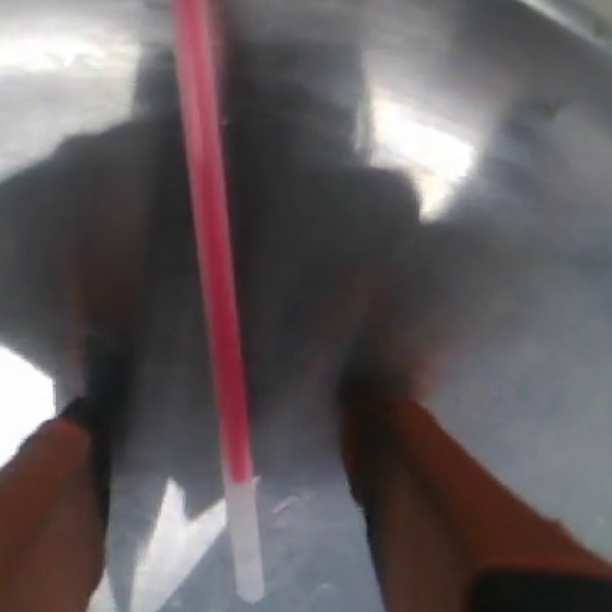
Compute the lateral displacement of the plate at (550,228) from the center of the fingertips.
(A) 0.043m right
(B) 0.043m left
A

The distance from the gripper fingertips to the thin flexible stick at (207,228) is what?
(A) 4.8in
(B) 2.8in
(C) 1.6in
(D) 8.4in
C

